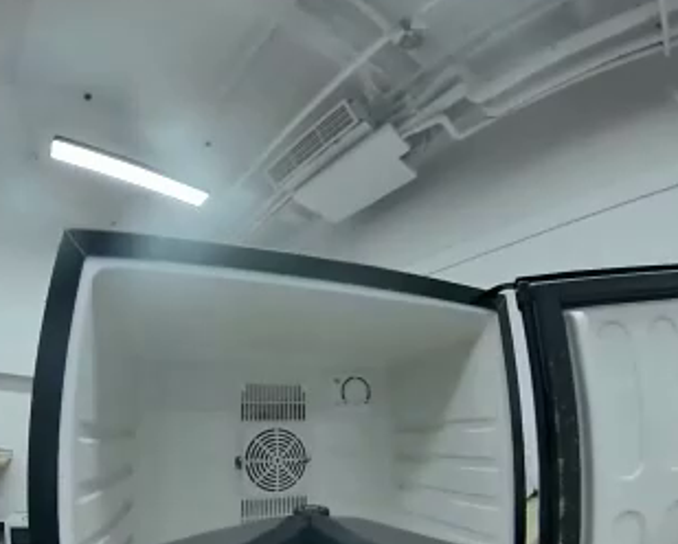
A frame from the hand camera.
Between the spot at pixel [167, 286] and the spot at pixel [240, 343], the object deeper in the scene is the spot at pixel [240, 343].
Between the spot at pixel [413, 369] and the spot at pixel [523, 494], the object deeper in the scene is the spot at pixel [413, 369].
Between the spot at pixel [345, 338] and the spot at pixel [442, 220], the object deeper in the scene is the spot at pixel [442, 220].
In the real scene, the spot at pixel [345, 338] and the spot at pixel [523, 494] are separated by 24.7cm, point to point.
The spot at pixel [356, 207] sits 285.4cm from the camera.
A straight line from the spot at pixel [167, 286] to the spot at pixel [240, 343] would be 13.5cm long.
